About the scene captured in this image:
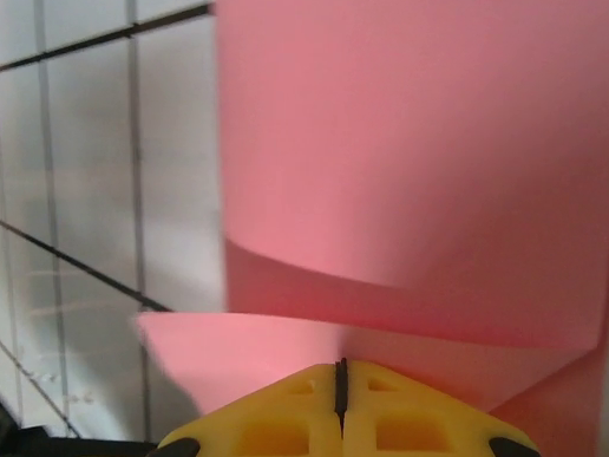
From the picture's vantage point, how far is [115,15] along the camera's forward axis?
0.577 ft

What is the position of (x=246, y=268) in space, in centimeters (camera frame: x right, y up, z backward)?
(-1.7, -1.2, -13.6)

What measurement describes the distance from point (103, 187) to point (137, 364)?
0.076m

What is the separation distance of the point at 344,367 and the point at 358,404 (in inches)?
0.53

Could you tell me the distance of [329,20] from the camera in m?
0.103

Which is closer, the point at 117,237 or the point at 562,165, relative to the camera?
the point at 562,165

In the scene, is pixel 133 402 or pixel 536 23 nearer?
pixel 536 23

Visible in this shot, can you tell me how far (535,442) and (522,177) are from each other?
47mm

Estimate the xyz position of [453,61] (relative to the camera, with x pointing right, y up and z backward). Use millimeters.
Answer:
(27, 31, -83)

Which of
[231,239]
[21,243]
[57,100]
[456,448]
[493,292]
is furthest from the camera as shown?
[21,243]

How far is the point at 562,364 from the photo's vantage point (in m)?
0.076

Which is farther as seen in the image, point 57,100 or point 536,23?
point 57,100

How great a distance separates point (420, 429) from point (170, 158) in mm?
121

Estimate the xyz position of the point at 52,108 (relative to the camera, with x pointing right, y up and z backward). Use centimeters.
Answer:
(-12.4, 6.0, -23.5)

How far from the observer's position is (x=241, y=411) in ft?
0.239

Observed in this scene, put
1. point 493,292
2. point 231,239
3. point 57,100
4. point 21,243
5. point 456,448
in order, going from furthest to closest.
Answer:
point 21,243 → point 57,100 → point 231,239 → point 493,292 → point 456,448

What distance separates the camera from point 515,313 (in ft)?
0.265

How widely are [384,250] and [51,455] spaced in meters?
0.123

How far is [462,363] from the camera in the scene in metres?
0.090

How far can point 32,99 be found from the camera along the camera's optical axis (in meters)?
0.255

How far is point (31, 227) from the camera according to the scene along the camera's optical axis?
28.4cm

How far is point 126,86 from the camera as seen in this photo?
0.176m

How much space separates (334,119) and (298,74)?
0.016 m
